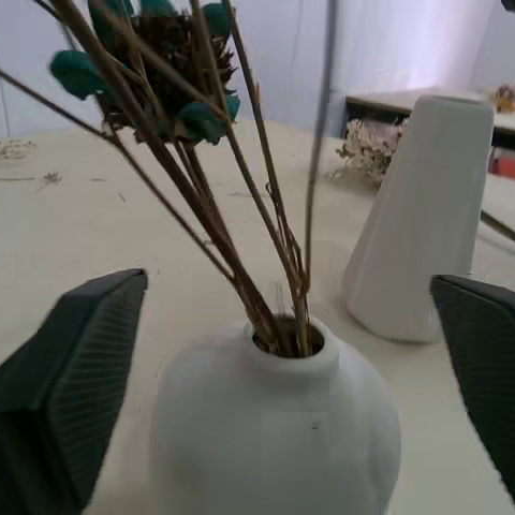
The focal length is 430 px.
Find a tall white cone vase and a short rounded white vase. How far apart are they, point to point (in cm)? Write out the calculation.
Tall white cone vase: pixel (422, 225), depth: about 23.5 cm
Short rounded white vase: pixel (259, 433), depth: about 9.9 cm
Difference in the image plane: about 10.8 cm
Depth difference = 23.5 - 9.9 = 13.6 cm
Straight-line distance = sqrt(difference in the image plane^2 + depth difference^2) = sqrt(10.8^2 + 13.6^2) = 17.4 cm
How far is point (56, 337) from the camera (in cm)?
6.6
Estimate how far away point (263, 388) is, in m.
0.10
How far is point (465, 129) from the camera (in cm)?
21.6
